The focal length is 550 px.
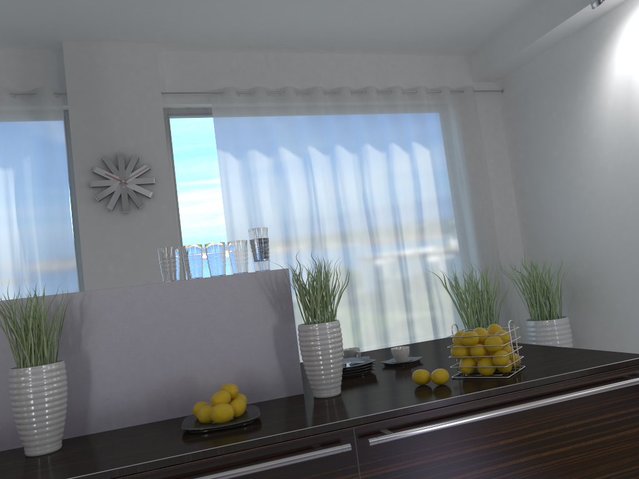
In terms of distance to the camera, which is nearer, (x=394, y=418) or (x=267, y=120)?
(x=394, y=418)

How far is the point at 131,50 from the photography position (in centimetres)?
476

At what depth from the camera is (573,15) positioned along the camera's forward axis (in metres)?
4.64

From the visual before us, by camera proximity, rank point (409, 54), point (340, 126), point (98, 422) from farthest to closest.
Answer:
point (409, 54) → point (340, 126) → point (98, 422)

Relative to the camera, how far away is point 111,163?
4550mm

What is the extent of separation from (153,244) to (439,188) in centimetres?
282

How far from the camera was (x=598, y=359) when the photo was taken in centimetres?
190

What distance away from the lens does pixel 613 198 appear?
15.7 feet

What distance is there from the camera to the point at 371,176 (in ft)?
17.9

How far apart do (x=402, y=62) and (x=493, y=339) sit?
449cm

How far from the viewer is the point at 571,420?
5.67ft

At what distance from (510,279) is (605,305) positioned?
0.83m

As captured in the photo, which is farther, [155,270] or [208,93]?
[208,93]

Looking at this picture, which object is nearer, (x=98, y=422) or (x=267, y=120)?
(x=98, y=422)

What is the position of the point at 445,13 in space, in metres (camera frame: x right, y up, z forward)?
(1.13, 2.03, 4.96)

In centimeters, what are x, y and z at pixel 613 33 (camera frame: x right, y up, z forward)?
(246, 172, 463)

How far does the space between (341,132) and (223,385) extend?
3.87 metres

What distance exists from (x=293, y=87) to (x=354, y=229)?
147 cm

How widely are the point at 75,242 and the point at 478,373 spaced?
3.83m

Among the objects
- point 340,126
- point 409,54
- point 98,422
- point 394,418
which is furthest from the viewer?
point 409,54

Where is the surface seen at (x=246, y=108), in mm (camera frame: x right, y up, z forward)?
(-679, 1211, 5124)

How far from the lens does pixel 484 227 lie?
5.72 metres

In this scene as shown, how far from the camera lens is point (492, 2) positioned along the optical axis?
486 centimetres
